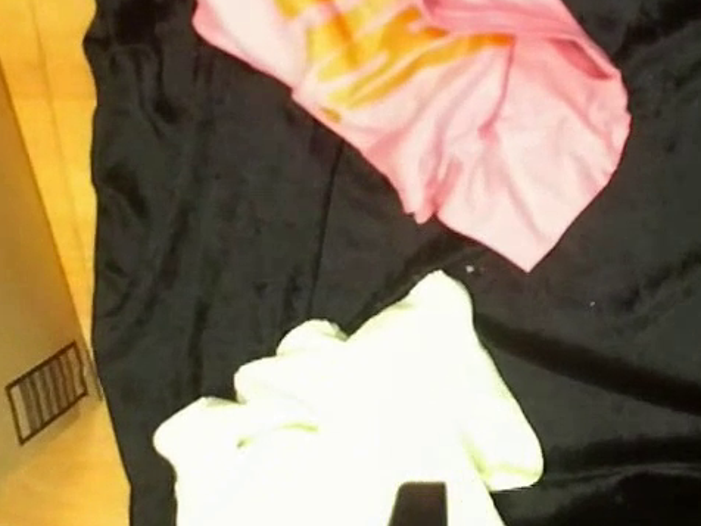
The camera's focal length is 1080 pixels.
Determine whether pixel 120,423 or pixel 552,43 is closer to the camera.
=> Pixel 552,43
Range to pixel 74,398? No need to be exact.
=> 0.73m
Camera distance of pixel 330,361? No need to be exact.
=> 0.66m
Pixel 58,519 or pixel 452,357: which one is farther away from the camera?
=> Pixel 58,519
Give the 3D distance separating pixel 330,361 and pixel 120,423. No need to be exact.
=> 0.17m
